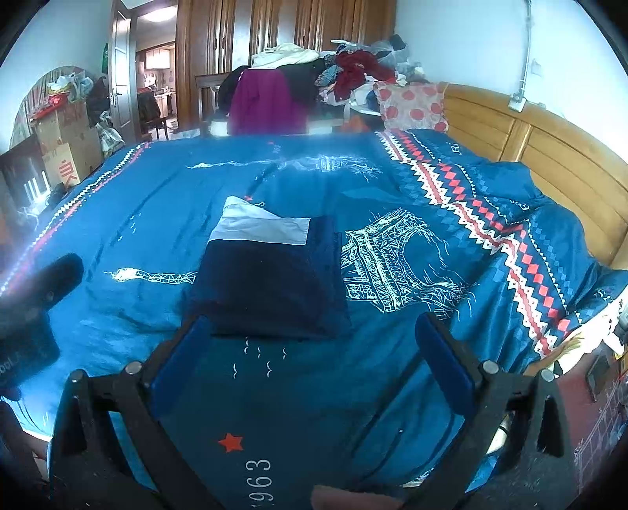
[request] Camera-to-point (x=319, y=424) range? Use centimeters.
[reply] about 24.8 centimeters
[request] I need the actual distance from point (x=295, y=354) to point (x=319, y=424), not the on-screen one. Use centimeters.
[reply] about 11.4 centimeters
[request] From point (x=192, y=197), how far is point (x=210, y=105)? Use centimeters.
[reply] about 162.2 centimeters
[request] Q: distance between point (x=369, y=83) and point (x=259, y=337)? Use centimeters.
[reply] about 165.8 centimeters
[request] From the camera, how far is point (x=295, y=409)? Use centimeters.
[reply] about 26.4 centimeters
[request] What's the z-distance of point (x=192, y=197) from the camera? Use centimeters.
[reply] about 66.4 centimeters
